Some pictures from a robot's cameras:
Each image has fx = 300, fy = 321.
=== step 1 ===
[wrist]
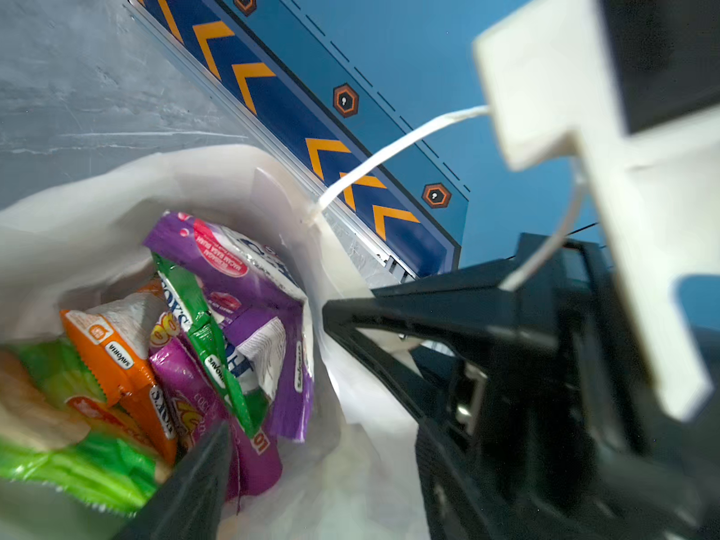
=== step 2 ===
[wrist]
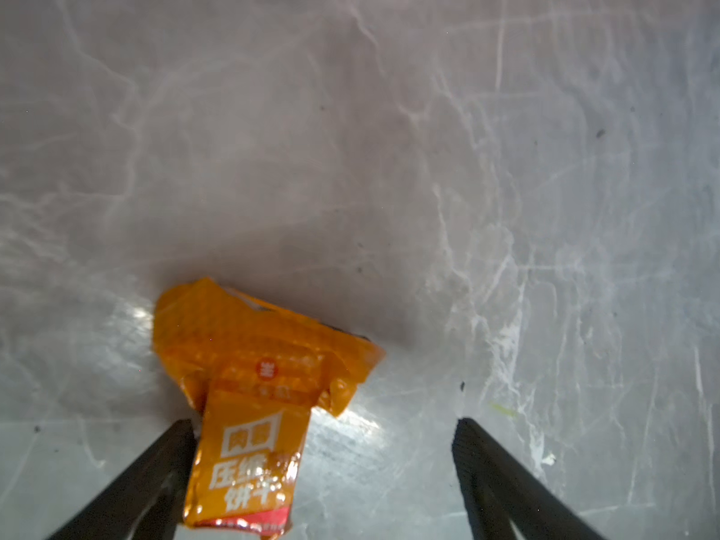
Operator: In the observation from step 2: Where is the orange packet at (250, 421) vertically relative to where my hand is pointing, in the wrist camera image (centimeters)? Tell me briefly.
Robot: 1.4 centimeters up relative to the gripper axis.
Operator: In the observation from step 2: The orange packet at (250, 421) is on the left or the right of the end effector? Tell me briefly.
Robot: From what I can see, left.
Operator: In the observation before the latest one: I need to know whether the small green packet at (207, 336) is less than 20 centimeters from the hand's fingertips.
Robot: yes
